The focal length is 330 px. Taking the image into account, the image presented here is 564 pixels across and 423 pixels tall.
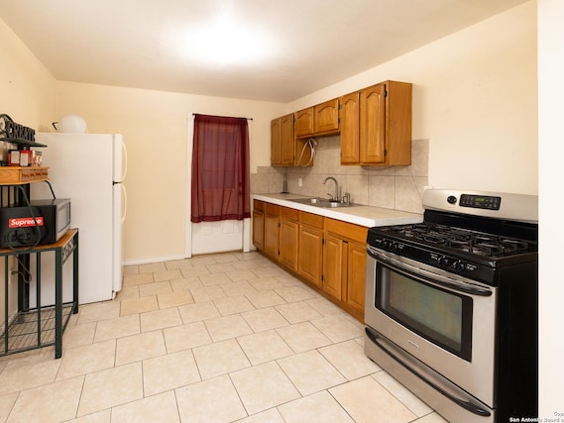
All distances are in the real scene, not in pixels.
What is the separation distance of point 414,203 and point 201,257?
309 cm

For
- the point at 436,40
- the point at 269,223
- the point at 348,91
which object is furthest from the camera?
the point at 269,223

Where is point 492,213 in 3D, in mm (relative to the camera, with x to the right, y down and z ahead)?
(1353, 13, 2142)

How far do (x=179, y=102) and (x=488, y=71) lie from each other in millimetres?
3606

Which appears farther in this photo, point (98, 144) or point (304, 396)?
point (98, 144)

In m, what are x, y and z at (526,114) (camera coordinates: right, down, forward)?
(1.57, -0.62, 2.14)

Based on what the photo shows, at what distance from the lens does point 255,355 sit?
229 centimetres

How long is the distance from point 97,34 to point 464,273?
3.08 meters

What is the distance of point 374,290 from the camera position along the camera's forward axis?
7.19ft

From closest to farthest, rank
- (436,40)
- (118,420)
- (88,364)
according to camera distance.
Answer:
(118,420), (88,364), (436,40)

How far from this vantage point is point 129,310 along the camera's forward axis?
2975mm

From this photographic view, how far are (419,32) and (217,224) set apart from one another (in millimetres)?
3477

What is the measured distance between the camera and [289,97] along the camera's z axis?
4.76 meters

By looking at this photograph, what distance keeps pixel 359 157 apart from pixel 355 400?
206cm

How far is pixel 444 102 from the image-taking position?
267 cm

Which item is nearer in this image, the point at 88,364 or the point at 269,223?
the point at 88,364

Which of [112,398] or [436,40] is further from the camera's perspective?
[436,40]

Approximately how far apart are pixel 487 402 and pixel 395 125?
2.11 metres

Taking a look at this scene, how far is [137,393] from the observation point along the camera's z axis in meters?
1.87

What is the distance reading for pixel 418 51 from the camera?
113 inches

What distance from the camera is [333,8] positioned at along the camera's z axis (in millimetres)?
2187

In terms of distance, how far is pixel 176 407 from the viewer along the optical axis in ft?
5.79

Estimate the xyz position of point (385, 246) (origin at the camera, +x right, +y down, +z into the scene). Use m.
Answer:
(0.66, 0.22, 2.11)
